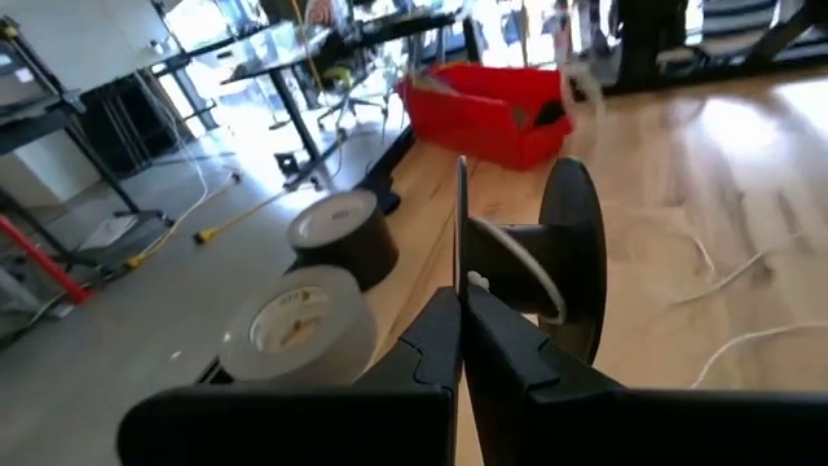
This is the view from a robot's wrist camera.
Q: Tell me if the spool at pixel (x=338, y=232) is wider than 0.2 metres. True or false?
A: False
Q: Compare the depth of the spool at pixel (x=338, y=232) and the red bin. Which is farther?
A: The red bin
